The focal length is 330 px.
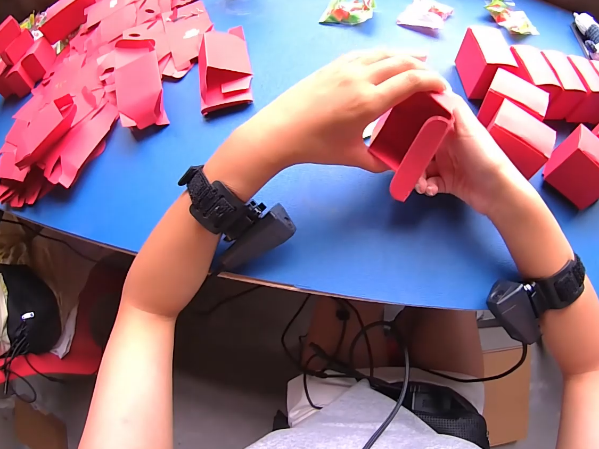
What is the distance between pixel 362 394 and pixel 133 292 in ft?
1.119

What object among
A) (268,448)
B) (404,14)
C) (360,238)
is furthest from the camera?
(404,14)

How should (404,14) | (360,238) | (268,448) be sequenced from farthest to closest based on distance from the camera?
1. (404,14)
2. (360,238)
3. (268,448)

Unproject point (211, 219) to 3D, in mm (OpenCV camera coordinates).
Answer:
(-68, -3, 248)

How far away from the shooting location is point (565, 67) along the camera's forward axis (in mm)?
271

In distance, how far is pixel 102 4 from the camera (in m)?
0.447

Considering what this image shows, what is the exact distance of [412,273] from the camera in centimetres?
29.6

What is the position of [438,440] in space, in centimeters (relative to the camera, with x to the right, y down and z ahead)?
(11.6, 20.0, 23.2)

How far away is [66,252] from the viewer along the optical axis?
0.681m

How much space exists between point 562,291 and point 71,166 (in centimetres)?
56.0

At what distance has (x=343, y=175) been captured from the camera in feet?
1.097

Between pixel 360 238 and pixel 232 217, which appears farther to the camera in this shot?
pixel 360 238

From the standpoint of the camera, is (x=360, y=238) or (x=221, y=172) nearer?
(x=221, y=172)

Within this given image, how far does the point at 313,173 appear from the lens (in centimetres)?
34.0

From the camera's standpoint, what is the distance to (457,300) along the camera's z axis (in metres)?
0.283

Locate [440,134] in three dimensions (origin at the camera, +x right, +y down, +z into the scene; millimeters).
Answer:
(89, -58, 191)

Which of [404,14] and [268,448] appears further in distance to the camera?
[404,14]

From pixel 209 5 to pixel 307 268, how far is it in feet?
1.561

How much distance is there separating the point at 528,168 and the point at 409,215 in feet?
0.424

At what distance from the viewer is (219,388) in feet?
3.467

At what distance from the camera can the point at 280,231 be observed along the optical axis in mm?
277

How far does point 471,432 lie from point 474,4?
0.670m

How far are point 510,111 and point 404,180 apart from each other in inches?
6.29
